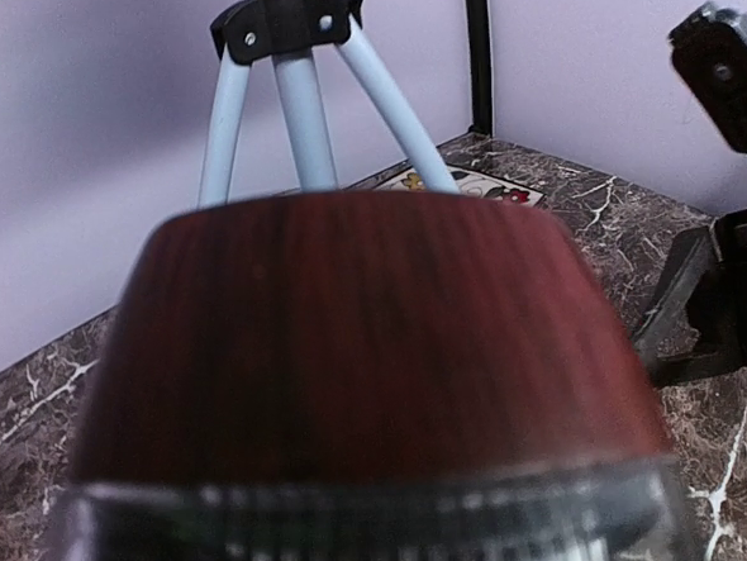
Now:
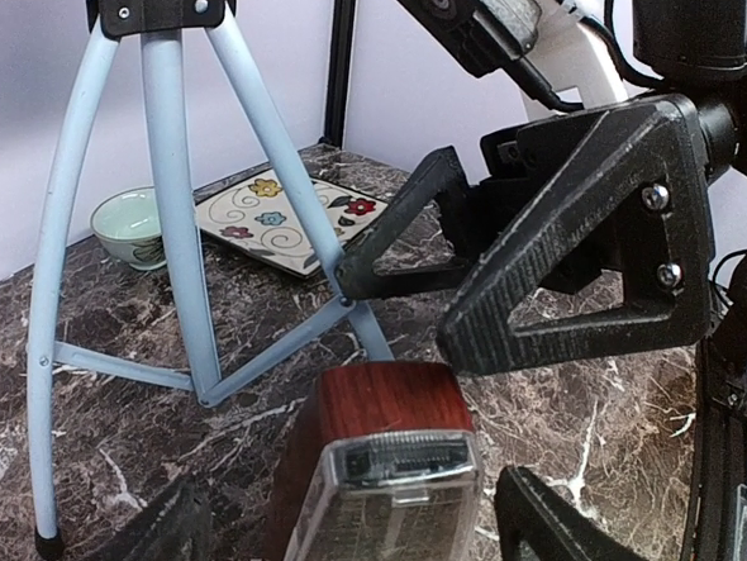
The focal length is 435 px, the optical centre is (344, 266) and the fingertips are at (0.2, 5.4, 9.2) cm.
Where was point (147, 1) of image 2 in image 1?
[271, 25]
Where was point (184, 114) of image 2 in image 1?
[325, 128]
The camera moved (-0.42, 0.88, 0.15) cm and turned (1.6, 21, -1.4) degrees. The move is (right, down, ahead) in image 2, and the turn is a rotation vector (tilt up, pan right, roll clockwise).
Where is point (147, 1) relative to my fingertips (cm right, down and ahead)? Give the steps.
Same point in image 1: (271, 25)
Lens distortion: too large to triangulate
Depth: about 13.3 cm
Right of the camera: about -7.5 cm
Down from the camera: about -10.1 cm
Offset = (right, down, depth) - fingertips = (-7.5, -10.1, 13.3) - (0.2, 5.4, 9.2) = (-7.7, -15.5, 4.1) cm
Would the fingertips close on that exact spot? no
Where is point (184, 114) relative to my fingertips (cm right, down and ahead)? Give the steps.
Same point in image 1: (325, 128)
Lens distortion: too large to triangulate
Depth: about 18.2 cm
Right of the camera: about -7.4 cm
Down from the camera: about -6.9 cm
Offset = (right, down, depth) - fingertips = (-7.4, -6.9, 18.2) - (0.2, 5.4, 9.2) = (-7.6, -12.3, 9.0) cm
Would the fingertips close on that exact spot? no
